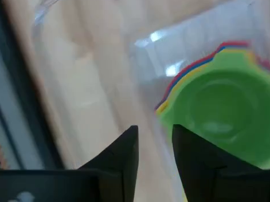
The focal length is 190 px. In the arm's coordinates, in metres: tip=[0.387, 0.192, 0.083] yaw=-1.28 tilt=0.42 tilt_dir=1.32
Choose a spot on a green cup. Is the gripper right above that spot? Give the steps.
Green cup: at (228, 110)
Spot straight below the gripper: (162, 124)
Gap right in the image ≈ 0.042 m
Gap up in the image ≈ 0.010 m
Image right, in the arm's axes = (cos(yaw), sin(yaw)) = (cos(-1.28), sin(-1.28)) = (0.287, -0.958)
Image up, in the arm's axes = (-sin(yaw), cos(yaw)) = (0.958, 0.287)
Move = gap right · image right + gap up · image up = 0.042 · (0.287, -0.958) + 0.010 · (0.958, 0.287) = (0.022, -0.037) m
Target = tip + move = (0.387, 0.192) + (0.022, -0.037) = (0.409, 0.155) m
Length of the move = √(0.022² + (-0.037)²) = 0.043 m
Lined up (within 0.02 m)? 0.043 ≥ 0.02, so no
